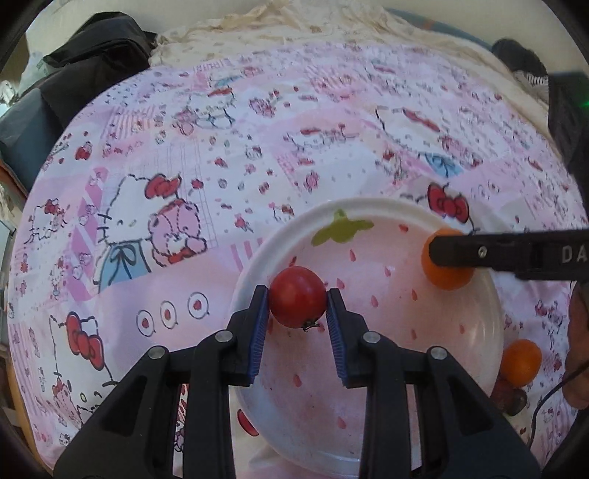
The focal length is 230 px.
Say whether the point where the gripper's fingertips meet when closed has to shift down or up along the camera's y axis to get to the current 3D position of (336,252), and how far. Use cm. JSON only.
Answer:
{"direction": "up", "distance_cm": 2.3}

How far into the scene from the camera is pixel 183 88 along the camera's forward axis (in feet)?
1.058

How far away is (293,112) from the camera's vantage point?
0.258 meters

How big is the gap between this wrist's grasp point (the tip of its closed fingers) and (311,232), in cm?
4.8

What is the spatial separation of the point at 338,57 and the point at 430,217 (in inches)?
17.42

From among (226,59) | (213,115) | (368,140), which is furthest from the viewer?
(226,59)

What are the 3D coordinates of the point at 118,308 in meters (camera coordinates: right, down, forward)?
(-0.124, 0.051, 0.116)

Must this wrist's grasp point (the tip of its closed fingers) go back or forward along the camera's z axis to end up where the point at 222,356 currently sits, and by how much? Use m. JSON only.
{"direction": "back", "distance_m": 0.063}

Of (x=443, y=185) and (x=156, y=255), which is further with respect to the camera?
(x=443, y=185)

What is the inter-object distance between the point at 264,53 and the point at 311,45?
0.570ft

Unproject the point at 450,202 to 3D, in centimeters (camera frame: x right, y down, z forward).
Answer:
(13.9, -3.1, 16.9)

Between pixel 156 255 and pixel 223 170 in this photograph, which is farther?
pixel 223 170

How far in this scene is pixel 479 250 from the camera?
3.54 inches

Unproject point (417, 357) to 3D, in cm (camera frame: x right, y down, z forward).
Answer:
(4.4, 4.4, 6.5)

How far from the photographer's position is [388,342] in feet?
0.233

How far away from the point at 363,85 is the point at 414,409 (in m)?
0.410

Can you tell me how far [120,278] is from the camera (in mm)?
126

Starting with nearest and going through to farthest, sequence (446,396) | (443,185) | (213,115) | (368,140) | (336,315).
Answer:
(446,396) < (336,315) < (443,185) < (368,140) < (213,115)

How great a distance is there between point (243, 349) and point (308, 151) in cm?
18.6

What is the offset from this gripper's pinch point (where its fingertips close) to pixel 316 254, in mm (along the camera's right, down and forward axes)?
(15, -22, 29)

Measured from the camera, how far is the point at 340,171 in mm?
189

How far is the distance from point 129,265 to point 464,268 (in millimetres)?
229

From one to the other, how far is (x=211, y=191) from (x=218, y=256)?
0.065m

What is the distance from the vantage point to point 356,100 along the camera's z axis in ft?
0.895

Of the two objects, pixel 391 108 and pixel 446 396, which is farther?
pixel 391 108

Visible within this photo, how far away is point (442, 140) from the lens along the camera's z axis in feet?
0.737

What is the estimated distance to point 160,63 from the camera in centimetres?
44.6
